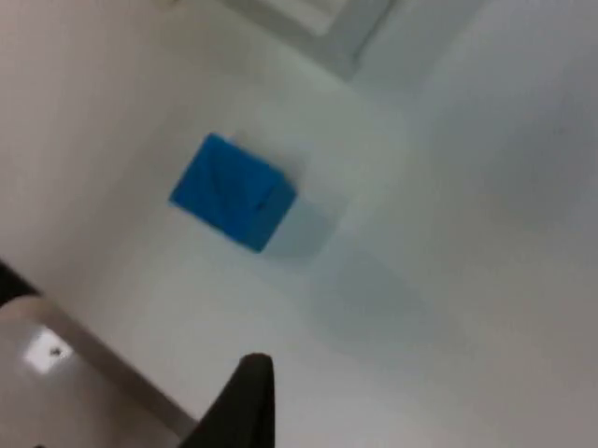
Estimate the distance between the camera and the blue block @ (234,193).
316 mm
How much distance separates the camera from the spot at pixel (176,429)?
350 mm
What's the depth of the spot at pixel (203,117) in this frame?
380 mm
Distance from camera to the spot at pixel (491,346): does it exceed 800 mm?
no
How far away from the viewer does the spot at pixel (315,335) sit?
343 mm
